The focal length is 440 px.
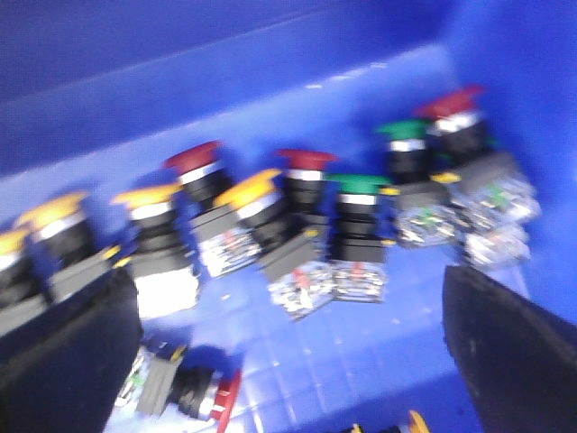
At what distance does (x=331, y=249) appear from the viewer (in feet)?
0.87

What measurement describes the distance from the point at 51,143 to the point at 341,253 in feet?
0.61

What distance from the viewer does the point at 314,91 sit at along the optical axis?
0.29 metres

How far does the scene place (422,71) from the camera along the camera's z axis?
293 millimetres

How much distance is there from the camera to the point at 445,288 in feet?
0.35

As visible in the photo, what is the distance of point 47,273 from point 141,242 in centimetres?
6.2

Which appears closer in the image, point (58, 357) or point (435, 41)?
point (58, 357)

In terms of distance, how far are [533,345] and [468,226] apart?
7.28 inches

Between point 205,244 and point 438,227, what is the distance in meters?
0.14

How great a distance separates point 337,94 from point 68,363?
9.58 inches

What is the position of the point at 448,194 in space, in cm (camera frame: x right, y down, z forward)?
(9.2, -0.2, 25.6)

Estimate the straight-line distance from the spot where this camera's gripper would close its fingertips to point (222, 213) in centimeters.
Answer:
14.9

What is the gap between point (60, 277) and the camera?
24.7 cm

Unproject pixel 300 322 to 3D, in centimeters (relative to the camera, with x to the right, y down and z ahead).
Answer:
(0.8, 8.1, 29.0)

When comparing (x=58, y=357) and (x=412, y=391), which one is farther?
(x=412, y=391)

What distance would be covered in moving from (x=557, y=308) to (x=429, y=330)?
0.08 m

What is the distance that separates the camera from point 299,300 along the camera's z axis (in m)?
0.24

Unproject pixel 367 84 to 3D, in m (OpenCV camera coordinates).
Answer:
(0.051, -0.074, 0.291)

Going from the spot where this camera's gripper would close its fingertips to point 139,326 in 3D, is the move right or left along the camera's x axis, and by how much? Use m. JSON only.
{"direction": "left", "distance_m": 0.036}

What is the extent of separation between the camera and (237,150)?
11.43 inches

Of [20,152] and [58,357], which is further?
[20,152]

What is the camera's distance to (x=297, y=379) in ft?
0.95

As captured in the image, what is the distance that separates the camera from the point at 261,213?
23.9 centimetres

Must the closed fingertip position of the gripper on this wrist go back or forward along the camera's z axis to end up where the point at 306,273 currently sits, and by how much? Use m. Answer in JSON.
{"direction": "forward", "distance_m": 0.121}

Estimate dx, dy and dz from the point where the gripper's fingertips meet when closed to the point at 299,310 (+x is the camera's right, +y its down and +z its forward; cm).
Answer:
(0.6, 2.7, 12.2)
